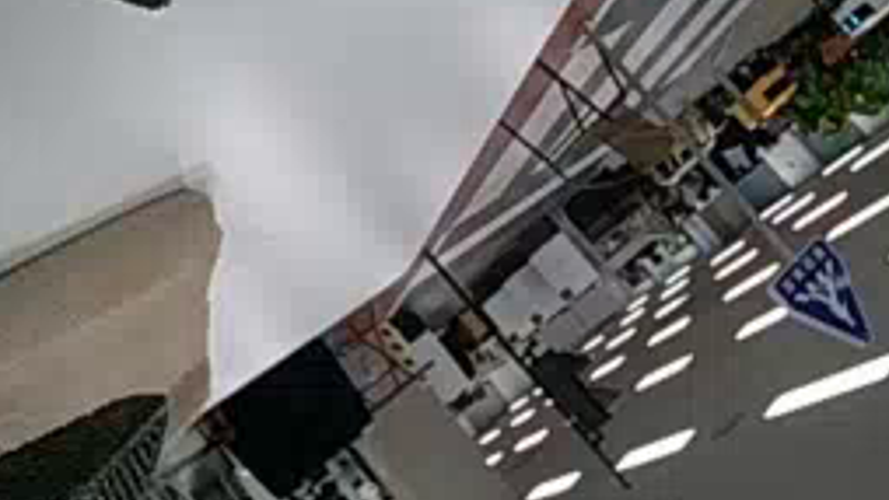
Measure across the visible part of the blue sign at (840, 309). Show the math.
Physical size ≈ 46.5 cm
Endpoints: (794, 263), (871, 340)
Apparent size = sqrt((871 - 794)^2 + (340 - 263)^2) = 109 px
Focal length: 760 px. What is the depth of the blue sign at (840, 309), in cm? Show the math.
Depth = focal length * physical size / apparent size = 760 * 46.5 / 109 = 324.2 cm
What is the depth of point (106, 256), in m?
0.397
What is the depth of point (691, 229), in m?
9.303
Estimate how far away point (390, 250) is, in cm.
93.3
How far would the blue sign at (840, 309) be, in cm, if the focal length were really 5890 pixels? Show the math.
Depth = focal length * physical size / apparent size = 5890 * 46.5 / 109 = 2512.7 cm
